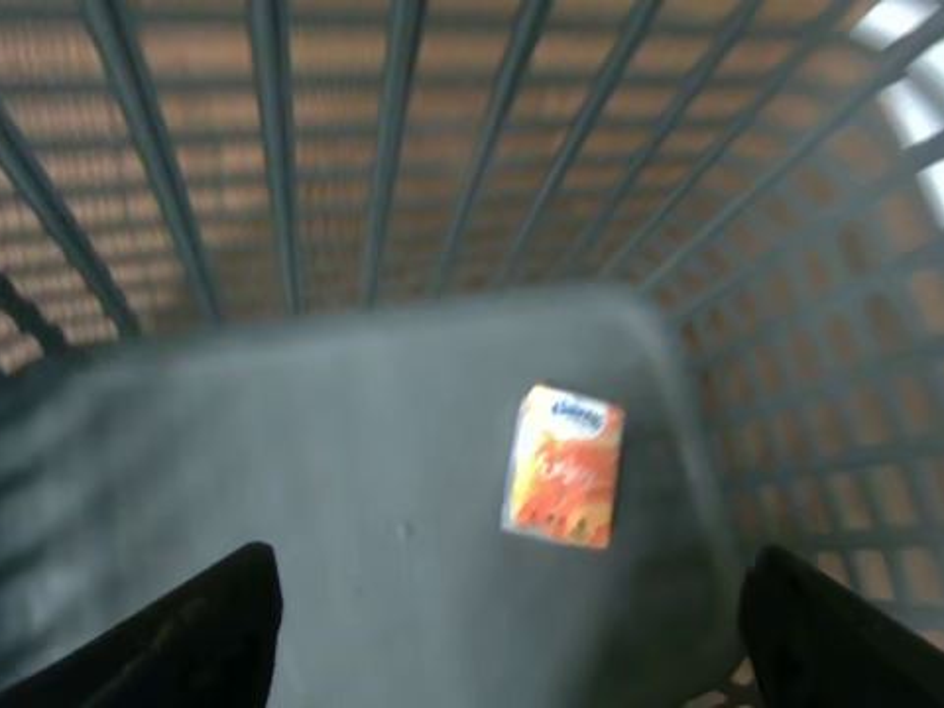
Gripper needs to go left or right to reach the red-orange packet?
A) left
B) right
B)
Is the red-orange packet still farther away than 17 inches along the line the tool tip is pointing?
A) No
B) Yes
A)
